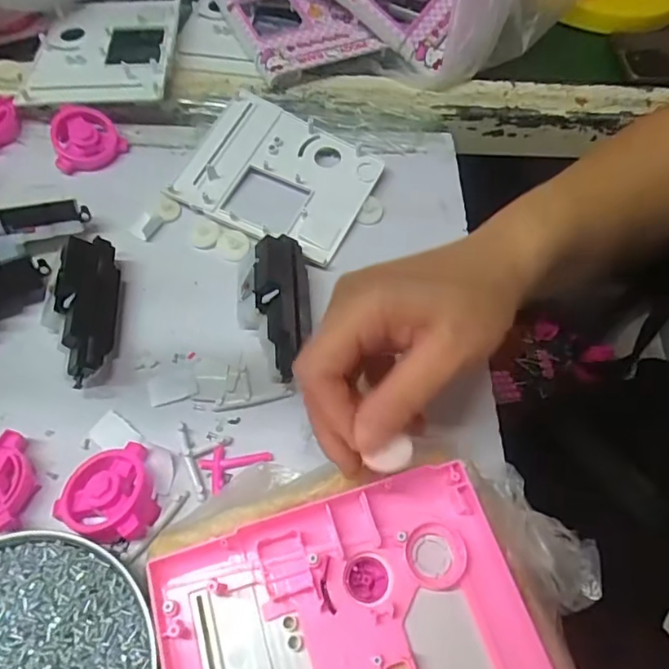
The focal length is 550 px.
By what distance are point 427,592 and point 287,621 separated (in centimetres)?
6.9

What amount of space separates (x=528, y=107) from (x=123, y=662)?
0.496 meters

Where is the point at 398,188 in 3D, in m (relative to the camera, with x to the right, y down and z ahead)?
(0.051, -0.117, 0.445)

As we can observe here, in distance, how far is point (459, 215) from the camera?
430mm

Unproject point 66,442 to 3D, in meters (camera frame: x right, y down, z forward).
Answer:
(-0.160, 0.064, 0.331)

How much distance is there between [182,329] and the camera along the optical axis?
37.5 centimetres

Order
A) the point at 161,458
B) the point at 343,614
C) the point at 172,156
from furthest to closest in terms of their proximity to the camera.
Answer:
the point at 172,156
the point at 161,458
the point at 343,614

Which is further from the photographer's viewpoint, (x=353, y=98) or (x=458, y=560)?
(x=353, y=98)

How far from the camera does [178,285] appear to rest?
0.396m

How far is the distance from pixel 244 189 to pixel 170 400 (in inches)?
7.11

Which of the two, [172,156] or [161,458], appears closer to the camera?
[161,458]

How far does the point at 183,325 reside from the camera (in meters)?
0.377

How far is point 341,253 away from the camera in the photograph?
408 millimetres

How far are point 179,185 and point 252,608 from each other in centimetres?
30.7

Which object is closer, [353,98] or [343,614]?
[343,614]

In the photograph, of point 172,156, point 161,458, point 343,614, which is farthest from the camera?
point 172,156

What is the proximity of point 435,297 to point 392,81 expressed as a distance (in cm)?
32.1

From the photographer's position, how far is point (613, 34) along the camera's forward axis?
0.562 metres

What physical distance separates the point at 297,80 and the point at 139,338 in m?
0.271

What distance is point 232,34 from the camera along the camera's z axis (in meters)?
0.500

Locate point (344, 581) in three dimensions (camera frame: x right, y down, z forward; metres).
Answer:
(0.005, 0.121, 0.271)

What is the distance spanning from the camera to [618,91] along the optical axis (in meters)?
0.493

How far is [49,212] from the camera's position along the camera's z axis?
15.07 inches
